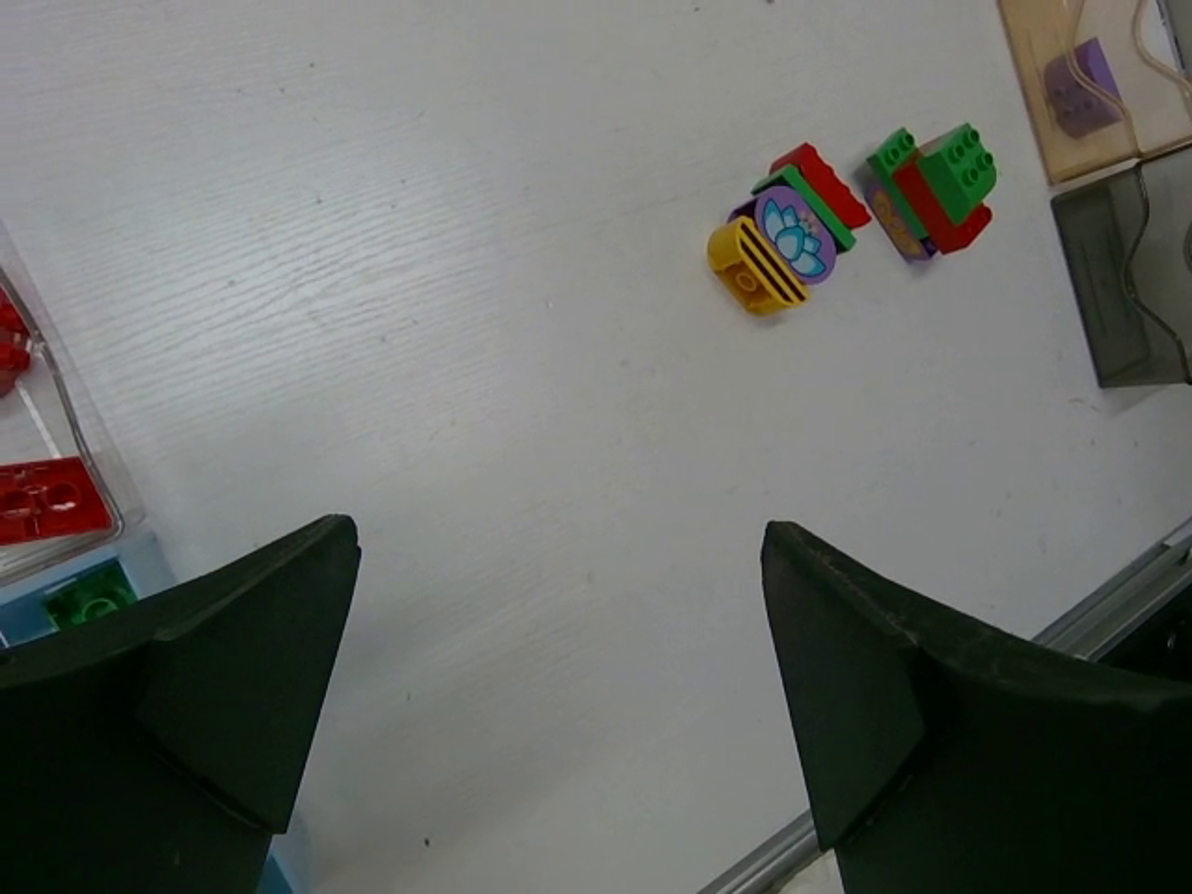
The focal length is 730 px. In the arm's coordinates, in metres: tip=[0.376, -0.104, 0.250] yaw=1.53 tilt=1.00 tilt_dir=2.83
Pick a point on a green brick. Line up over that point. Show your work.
Green brick: pixel (958, 168)
Where the gripper would land: (394, 513)
Gap right in the picture ≈ 0.308 m
Gap up in the picture ≈ 0.203 m
Picture right, in the arm's axes = (cos(yaw), sin(yaw)) = (cos(1.53), sin(1.53)) = (0.041, 0.999)
Picture up, in the arm's axes = (-sin(yaw), cos(yaw)) = (-0.999, 0.041)
Move = gap right × picture right + gap up × picture up = 0.308 × (0.041, 0.999) + 0.203 × (-0.999, 0.041) = (-0.190, 0.316) m
Target = tip + move = (0.376, -0.104) + (-0.190, 0.316) = (0.186, 0.212) m
Length of the move = √((-0.190)² + 0.316²) = 0.369 m
Lined up to begin with (within 0.02 m)? 0.369 ≥ 0.02, so no
